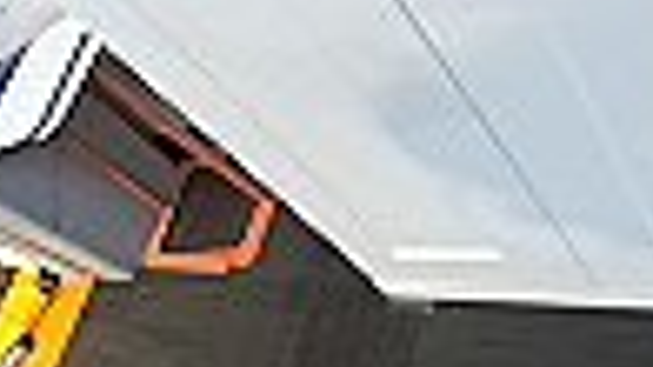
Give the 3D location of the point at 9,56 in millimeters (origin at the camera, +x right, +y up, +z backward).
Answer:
(-888, 361, -1528)

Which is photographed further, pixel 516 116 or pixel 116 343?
pixel 116 343

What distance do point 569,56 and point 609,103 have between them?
79 mm

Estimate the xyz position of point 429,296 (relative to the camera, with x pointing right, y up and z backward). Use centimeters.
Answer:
(19.5, -22.2, -117.7)

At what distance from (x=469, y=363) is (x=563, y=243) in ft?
1.005

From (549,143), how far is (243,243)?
941mm

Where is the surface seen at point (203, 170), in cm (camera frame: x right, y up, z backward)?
(-38.7, 4.2, -179.1)

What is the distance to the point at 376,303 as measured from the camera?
1.227m

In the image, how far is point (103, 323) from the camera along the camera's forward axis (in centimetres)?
169.1

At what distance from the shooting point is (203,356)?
1397mm

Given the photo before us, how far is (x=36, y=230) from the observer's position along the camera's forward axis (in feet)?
4.849

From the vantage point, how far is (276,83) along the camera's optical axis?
2.431ft

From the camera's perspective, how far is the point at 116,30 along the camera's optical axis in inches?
28.50

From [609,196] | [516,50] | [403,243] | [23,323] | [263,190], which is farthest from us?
[23,323]

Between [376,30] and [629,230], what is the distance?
452 millimetres

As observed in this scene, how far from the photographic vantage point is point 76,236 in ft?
5.070

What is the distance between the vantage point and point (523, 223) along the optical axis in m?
0.882

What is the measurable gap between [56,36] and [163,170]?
537 millimetres

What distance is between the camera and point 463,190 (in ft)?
2.779

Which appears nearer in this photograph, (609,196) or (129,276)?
(609,196)

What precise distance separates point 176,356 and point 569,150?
108.9 cm

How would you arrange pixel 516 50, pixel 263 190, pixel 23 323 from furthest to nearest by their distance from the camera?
pixel 23 323
pixel 263 190
pixel 516 50

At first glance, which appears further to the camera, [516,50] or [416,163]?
[416,163]
